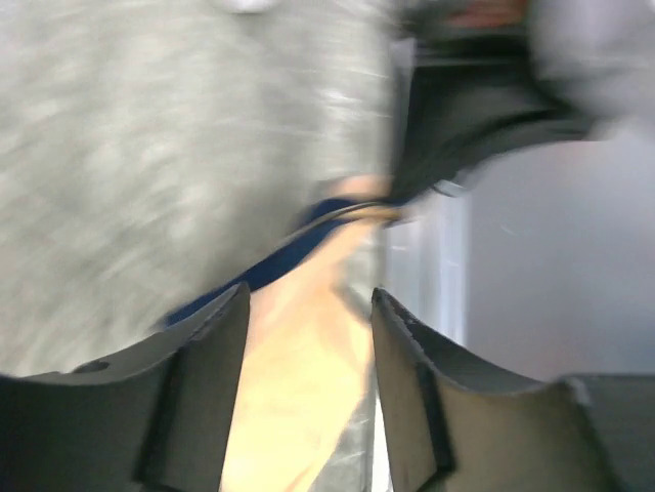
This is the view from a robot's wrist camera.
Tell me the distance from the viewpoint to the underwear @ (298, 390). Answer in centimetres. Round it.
33 centimetres.
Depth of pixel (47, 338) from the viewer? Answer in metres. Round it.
0.28 metres.
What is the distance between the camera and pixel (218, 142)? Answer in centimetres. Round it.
35 centimetres.
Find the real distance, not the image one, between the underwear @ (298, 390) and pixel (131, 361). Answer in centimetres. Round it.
27 centimetres.
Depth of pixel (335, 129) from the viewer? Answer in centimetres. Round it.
39 centimetres.
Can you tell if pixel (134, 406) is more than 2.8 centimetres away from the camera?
Yes.
